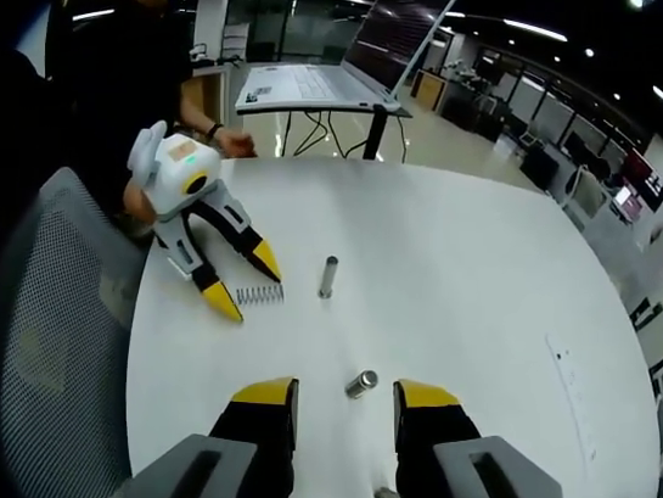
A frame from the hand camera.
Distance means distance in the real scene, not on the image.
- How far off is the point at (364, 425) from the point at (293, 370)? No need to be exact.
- Around 3 in, point to point.
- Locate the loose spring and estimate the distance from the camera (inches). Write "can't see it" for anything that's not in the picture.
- (259, 295), 11 in
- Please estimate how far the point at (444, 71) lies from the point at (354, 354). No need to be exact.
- It's about 234 in.
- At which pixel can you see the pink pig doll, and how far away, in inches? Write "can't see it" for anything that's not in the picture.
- can't see it
